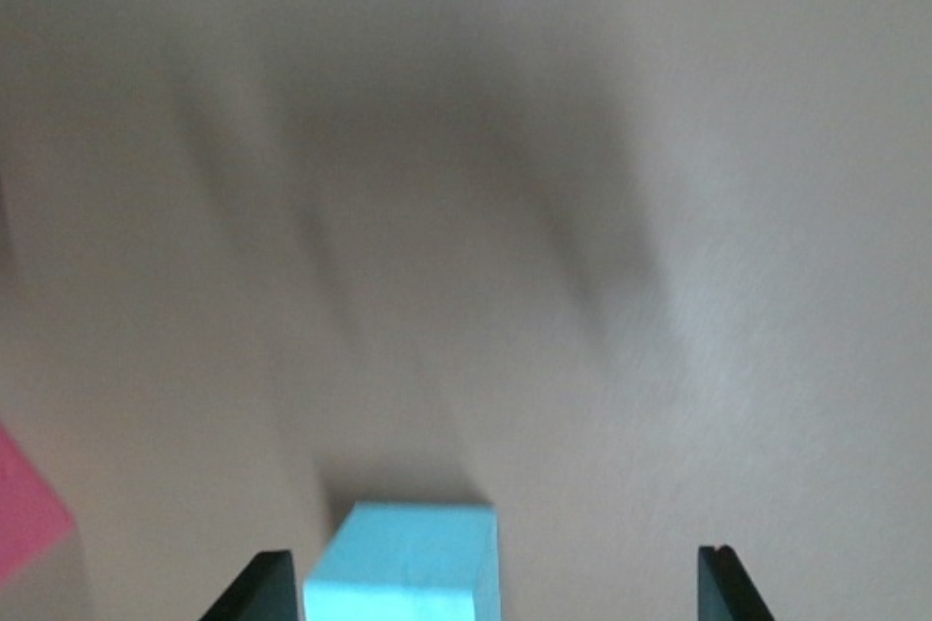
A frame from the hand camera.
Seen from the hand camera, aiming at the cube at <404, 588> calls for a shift down.
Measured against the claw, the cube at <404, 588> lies left.
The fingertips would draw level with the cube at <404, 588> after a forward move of 2.6 in.
